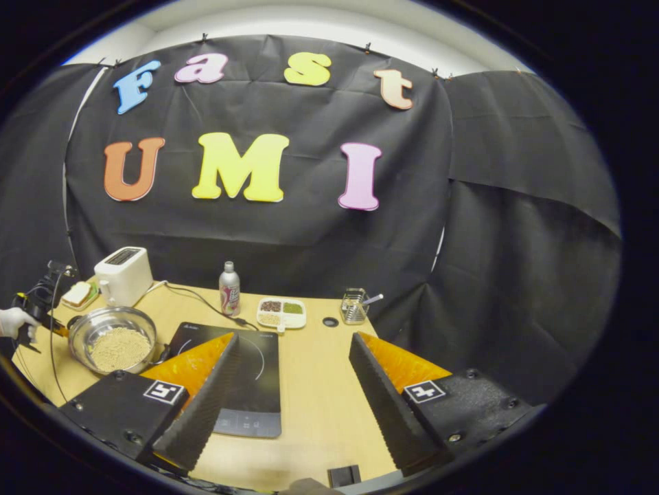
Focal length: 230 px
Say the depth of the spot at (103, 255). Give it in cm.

roughly 62.4cm

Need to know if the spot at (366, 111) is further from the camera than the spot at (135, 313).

yes

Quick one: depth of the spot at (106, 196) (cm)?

roughly 56.4cm

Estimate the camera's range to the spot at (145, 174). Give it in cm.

roughly 60.2cm

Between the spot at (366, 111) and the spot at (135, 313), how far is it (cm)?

roughly 110.1cm

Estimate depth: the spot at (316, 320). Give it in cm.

roughly 67.6cm

